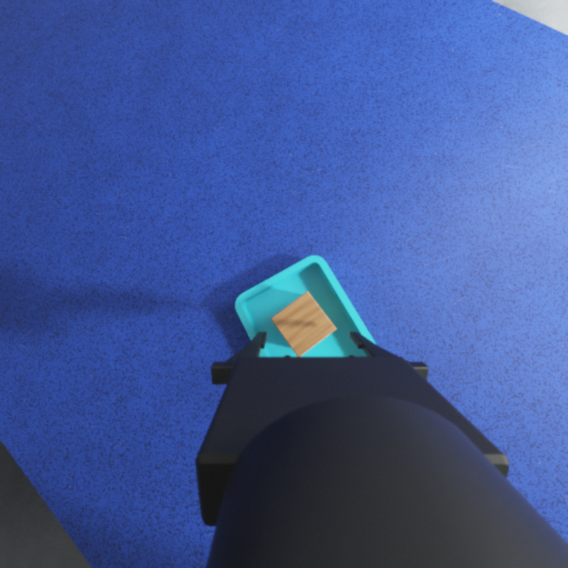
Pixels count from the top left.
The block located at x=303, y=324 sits 17.9 cm from the camera.
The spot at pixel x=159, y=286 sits 24.3 cm from the camera.
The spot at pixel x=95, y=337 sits 23.9 cm from the camera.
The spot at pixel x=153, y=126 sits 27.8 cm from the camera.
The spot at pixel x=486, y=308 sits 21.1 cm from the camera.
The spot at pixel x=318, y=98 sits 26.5 cm from the camera.
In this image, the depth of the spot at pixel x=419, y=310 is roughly 21.6 cm.
